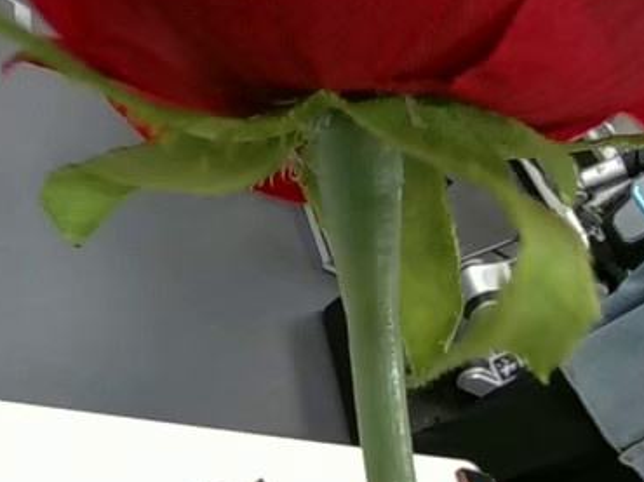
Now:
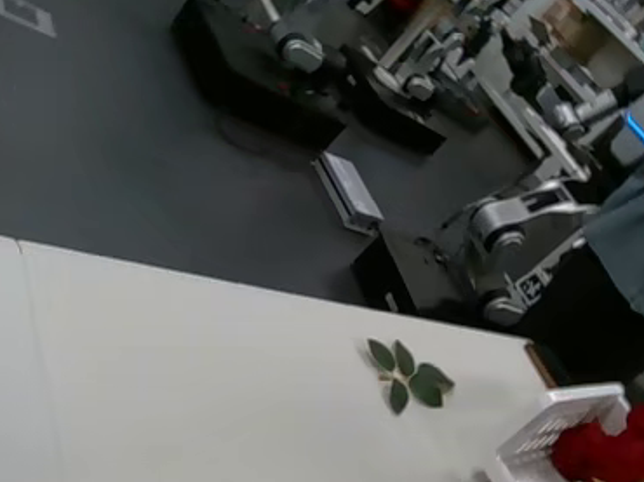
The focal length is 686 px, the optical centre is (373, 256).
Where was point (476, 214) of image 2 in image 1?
[461, 275]
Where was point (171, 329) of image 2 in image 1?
out of view
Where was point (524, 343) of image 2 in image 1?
[458, 468]
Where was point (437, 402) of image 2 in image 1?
out of view
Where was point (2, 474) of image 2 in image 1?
out of view
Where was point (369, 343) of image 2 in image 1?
out of view
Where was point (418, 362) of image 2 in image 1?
out of view
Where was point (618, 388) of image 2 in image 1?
out of view
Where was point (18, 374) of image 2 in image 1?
out of view
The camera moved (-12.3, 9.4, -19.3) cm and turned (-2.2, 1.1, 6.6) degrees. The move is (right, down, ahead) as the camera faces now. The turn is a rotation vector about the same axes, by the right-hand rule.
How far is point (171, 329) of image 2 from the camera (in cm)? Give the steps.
In image 1: out of view, so can't triangulate
Depth by eye ≈ 57.8 cm
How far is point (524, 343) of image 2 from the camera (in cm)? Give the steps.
In image 1: (458, 468)
Lens distortion: small
With the camera's turn undone = (458, 468) rotated by (2.2, -1.1, -6.6) degrees = (466, 429)
Parallax in y = 429 − 343 = 86 px
Pixels from centre = 429 − 256 = 173 px
Depth = (focal length × move down − pixels from centre × move ahead) ÷ parallax = (686 × 9.4 − 173 × (-19.3)) ÷ 86 = (6448.4 − (-3338.9)) ÷ 86 = 9787.3 ÷ 86 = 113.8 cm
